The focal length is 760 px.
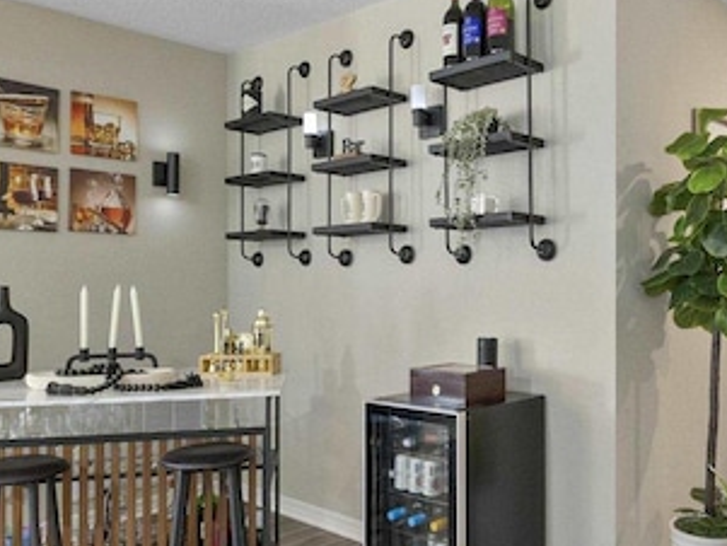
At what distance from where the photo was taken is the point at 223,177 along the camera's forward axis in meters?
4.64

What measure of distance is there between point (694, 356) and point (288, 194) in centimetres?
232

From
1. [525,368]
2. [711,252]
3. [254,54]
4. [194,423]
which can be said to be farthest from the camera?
[254,54]

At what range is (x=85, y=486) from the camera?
3.19 meters

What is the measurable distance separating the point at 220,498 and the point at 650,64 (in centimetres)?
254

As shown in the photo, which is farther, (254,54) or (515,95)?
(254,54)

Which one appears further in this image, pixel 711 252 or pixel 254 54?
pixel 254 54

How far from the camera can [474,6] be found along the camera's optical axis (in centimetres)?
295

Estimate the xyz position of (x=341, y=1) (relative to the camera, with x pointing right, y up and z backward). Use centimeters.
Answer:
(-8, 129, -368)

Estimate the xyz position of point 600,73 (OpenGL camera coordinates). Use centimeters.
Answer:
(87, 74, -267)

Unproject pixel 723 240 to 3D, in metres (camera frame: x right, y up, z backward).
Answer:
(1.25, 0.11, -2.45)

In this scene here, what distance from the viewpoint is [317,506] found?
4.08m

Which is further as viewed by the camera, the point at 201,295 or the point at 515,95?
the point at 201,295

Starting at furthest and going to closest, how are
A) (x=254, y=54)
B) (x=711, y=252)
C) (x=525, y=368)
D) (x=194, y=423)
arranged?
(x=254, y=54) → (x=194, y=423) → (x=525, y=368) → (x=711, y=252)

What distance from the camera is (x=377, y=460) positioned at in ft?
9.50

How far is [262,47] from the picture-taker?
14.7ft

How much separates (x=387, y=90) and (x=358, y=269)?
88 cm

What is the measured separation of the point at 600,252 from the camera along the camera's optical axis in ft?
8.81

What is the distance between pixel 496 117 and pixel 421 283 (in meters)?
0.87

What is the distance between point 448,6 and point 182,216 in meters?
2.00

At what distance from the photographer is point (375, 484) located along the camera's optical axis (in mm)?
2889

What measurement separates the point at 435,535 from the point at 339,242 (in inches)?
66.2

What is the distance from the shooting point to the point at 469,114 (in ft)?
9.98
